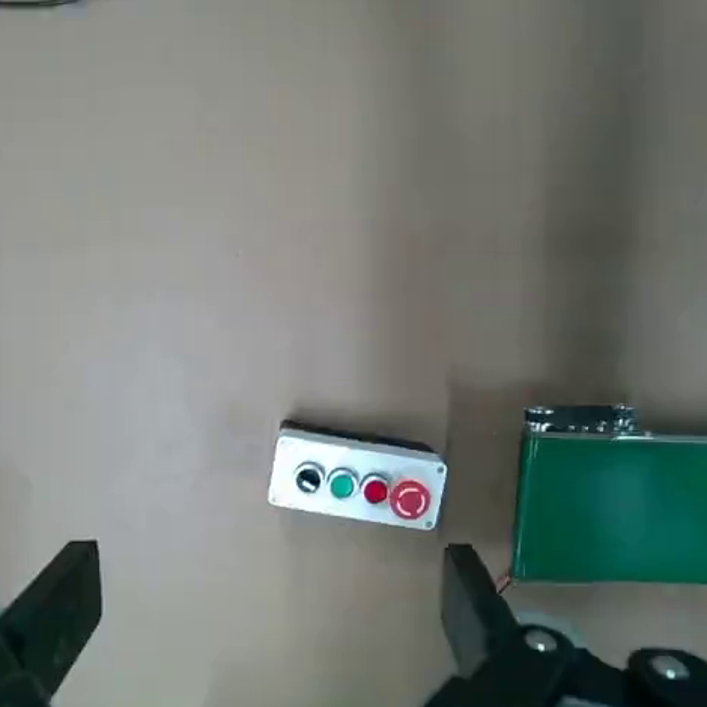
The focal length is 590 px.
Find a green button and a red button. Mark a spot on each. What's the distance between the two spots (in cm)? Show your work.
Green button: at (342, 483), depth ≈ 56.6 cm
Red button: at (409, 498), depth ≈ 56.0 cm
Gap in the image plane ≈ 6.6 cm
Depth gap = 56.6 - 56.0 = 0.6 cm
Distance = √(gap in the image plane² + depth gap²) = √(6.6² + 0.6²) = 6.6 cm
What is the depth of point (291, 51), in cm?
58.3
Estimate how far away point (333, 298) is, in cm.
61.8
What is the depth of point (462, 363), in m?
0.629
